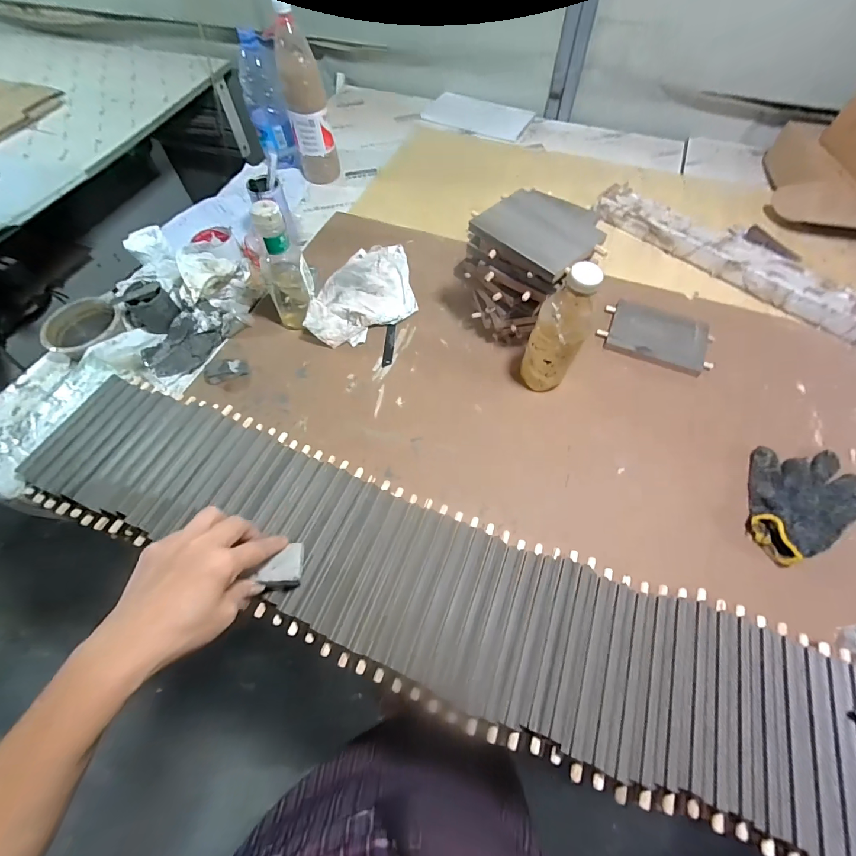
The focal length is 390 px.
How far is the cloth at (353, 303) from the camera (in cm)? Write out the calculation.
Endpoints: (304, 328), (409, 269)
Actual span ~ 22.1 cm
Span in pixels = sqrt((409 - 304)**2 + (328 - 269)**2) = 120 px
Distance from the camera = focal length * actual span / span in pixels = 390 * 22.1 / 120 = 71.8 cm
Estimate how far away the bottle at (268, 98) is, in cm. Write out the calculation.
Endpoints: (248, 29), (280, 166)
Actual span ~ 32.3 cm
Span in pixels = sqrt((280 - 248)**2 + (166 - 29)**2) = 141 px
Distance from the camera = focal length * actual span / span in pixels = 390 * 32.3 / 141 = 89.3 cm
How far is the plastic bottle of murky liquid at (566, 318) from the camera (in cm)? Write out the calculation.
Endpoints: (588, 260), (536, 392)
Actual span ~ 20.0 cm
Span in pixels = sqrt((588 - 536)**2 + (392 - 260)**2) = 142 px
Distance from the camera = focal length * actual span / span in pixels = 390 * 20.0 / 142 = 54.9 cm
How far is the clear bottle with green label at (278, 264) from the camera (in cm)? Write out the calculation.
Endpoints: (256, 201), (302, 328)
Actual span ~ 21.3 cm
Span in pixels = sqrt((302 - 256)**2 + (328 - 201)**2) = 135 px
Distance from the camera = focal length * actual span / span in pixels = 390 * 21.3 / 135 = 61.5 cm
